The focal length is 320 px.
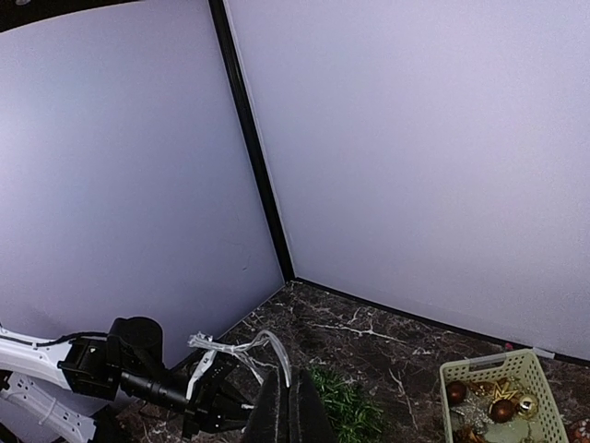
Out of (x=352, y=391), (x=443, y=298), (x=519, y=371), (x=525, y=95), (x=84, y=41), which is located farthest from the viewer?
(x=443, y=298)

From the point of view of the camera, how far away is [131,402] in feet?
2.295

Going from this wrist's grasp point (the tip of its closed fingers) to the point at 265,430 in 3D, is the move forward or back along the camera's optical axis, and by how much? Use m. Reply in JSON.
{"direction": "back", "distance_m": 0.033}

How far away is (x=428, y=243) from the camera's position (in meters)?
0.673

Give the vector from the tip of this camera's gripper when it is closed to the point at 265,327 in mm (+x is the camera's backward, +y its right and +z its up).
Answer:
(-778, -62, -248)

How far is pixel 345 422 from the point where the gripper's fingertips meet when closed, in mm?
307

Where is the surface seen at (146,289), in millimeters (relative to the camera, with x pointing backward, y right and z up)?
(-740, -358, -171)

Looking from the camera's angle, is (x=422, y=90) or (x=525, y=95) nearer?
(x=525, y=95)

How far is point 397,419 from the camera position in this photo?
0.518m

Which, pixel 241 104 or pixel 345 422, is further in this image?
pixel 241 104

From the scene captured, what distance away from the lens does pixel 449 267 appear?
0.656 m

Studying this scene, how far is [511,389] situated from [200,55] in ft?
3.584

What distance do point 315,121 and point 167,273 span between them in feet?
1.777

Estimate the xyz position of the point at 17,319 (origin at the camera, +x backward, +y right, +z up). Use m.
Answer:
(-0.500, -0.595, -0.216)

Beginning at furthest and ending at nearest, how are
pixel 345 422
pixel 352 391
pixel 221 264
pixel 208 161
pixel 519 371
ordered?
pixel 221 264
pixel 208 161
pixel 519 371
pixel 352 391
pixel 345 422

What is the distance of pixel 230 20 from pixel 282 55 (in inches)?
8.68

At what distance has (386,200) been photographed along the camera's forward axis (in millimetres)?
705

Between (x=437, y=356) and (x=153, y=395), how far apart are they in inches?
23.50

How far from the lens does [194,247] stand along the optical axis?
0.834 m

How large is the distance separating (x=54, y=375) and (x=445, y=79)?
791 millimetres

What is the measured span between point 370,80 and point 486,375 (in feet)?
2.151

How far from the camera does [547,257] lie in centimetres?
47.7

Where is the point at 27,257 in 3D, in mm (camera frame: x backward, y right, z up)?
(-514, -554, -76)

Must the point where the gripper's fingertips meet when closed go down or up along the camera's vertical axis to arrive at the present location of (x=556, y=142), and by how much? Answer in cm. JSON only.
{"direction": "up", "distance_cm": 18.8}

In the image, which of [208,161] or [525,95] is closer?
[525,95]

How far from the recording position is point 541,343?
53.8cm

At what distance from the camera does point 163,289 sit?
0.777 m
